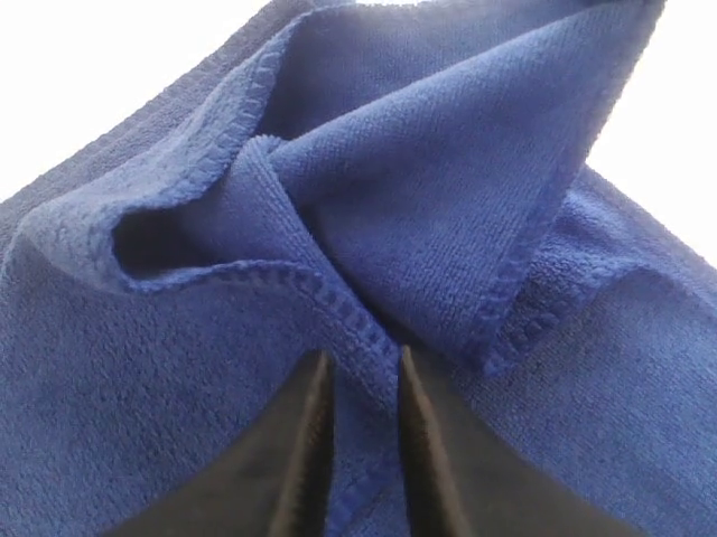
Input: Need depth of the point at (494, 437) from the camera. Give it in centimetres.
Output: 8 centimetres
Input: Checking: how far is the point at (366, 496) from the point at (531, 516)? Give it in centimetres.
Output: 8 centimetres
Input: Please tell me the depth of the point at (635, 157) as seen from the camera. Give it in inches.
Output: 8 inches
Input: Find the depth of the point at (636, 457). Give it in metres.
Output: 0.14 metres
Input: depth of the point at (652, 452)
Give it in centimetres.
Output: 15 centimetres
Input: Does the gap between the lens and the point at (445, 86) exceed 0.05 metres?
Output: yes
